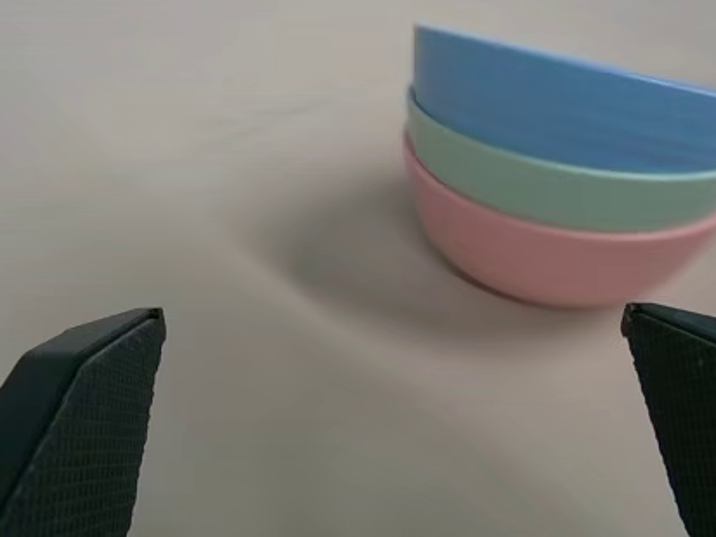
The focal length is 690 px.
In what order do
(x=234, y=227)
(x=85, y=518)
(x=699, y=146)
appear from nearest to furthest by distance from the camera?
(x=85, y=518) → (x=699, y=146) → (x=234, y=227)

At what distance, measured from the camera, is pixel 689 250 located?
0.825 ft

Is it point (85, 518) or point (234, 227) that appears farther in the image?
point (234, 227)

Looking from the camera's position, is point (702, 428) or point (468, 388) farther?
point (468, 388)

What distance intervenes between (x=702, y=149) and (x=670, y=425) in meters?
0.162

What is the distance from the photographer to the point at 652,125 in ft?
0.710

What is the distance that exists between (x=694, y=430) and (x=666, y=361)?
0.40 inches

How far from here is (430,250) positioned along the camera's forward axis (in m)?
0.313

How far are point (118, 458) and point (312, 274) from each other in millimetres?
219

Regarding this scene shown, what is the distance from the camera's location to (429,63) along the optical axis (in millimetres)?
249

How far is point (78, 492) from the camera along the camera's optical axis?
68 millimetres

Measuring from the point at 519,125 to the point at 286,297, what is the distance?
0.117m

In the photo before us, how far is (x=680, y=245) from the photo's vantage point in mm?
245

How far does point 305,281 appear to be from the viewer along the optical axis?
0.968 feet

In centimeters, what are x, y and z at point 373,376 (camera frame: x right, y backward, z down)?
(0.6, -25.1, 4.0)

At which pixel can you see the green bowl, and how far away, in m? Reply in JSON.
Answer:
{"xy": [569, 172], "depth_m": 0.227}

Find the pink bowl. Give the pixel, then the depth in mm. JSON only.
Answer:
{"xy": [559, 248], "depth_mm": 243}

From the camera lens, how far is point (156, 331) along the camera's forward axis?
9.9cm

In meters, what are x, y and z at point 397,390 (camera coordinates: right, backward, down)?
(0.014, -0.246, 0.044)
